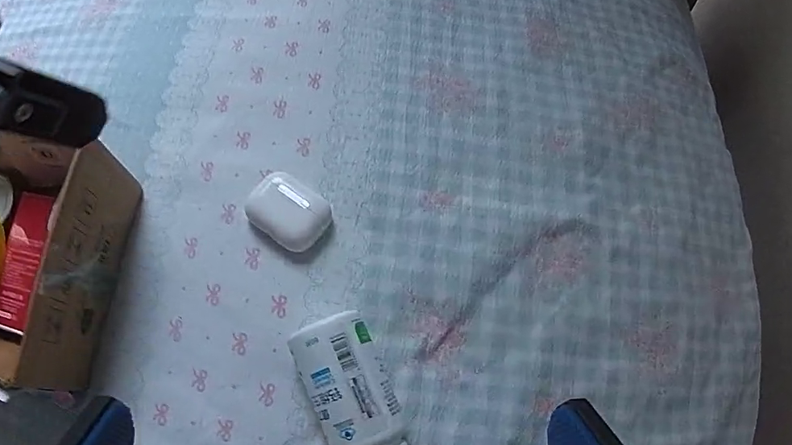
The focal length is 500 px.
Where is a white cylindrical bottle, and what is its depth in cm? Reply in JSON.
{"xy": [346, 382], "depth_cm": 28.2}
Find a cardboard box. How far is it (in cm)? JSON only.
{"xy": [96, 204], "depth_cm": 30.3}
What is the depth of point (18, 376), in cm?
24.1
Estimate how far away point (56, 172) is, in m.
0.339
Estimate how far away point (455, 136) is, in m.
0.368
